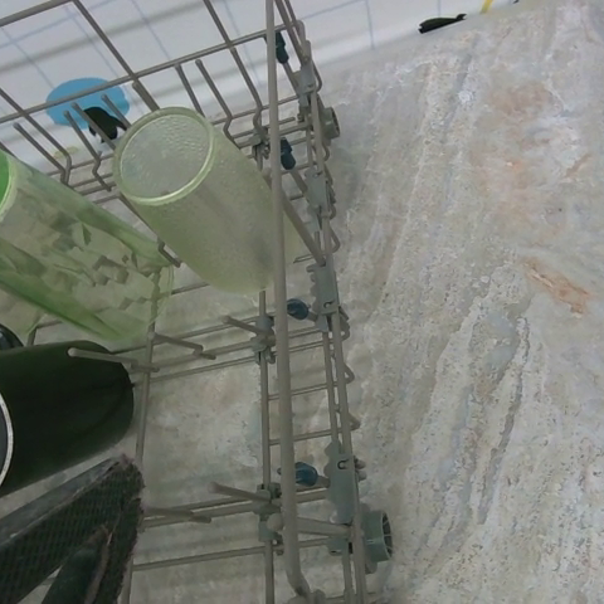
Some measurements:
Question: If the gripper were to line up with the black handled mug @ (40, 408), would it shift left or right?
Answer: From what I can see, left.

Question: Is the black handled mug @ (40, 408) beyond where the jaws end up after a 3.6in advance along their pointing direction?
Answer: yes

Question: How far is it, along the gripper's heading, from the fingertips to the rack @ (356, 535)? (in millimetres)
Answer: It's 83mm.

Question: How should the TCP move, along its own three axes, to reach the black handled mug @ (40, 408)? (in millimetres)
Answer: Move the gripper 178mm to the left, 93mm down and 138mm forward.

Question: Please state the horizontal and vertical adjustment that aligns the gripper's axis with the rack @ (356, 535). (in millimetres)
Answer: The sideways and vertical offset from the gripper's axis to the rack @ (356, 535) is 7mm to the left and 119mm down.

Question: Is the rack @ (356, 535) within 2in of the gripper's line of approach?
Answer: no

